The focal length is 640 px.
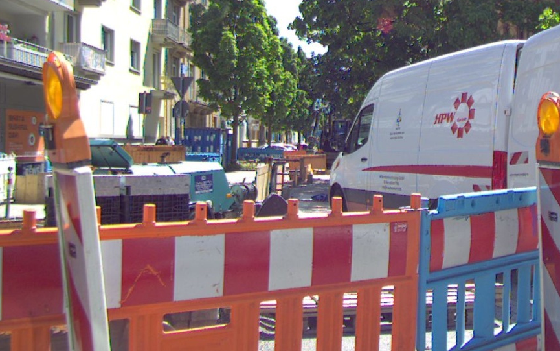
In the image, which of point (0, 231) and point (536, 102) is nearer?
point (536, 102)

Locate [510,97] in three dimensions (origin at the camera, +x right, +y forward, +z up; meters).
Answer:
(2.55, 6.78, 0.82)

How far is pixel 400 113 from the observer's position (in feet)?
29.8

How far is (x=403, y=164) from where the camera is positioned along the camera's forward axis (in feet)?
29.2

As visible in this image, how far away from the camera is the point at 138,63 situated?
37.9 metres

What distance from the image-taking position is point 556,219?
141 inches

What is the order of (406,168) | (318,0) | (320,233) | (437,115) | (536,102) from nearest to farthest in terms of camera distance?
(536,102)
(437,115)
(406,168)
(320,233)
(318,0)

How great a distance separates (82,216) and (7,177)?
29.5 feet

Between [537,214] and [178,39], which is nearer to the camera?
[537,214]

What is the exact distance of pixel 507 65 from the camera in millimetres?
6808

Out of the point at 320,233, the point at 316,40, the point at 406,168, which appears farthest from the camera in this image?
the point at 316,40

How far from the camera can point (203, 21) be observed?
3655 centimetres

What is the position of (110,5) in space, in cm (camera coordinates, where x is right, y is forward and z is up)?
(-856, 3314, 836)

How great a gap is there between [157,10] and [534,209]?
40445mm

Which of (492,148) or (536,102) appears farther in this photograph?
(492,148)

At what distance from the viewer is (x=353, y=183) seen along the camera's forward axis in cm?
1057

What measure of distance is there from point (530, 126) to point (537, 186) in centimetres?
105

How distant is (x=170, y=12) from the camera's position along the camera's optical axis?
44708mm

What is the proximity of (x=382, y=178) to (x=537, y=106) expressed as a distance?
3.49 metres

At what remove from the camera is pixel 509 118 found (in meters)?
6.74

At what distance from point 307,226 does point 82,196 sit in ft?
22.1

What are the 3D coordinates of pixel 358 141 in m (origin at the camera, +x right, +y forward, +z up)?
(1.36, 10.81, 0.56)

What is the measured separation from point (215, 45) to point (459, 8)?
713 inches
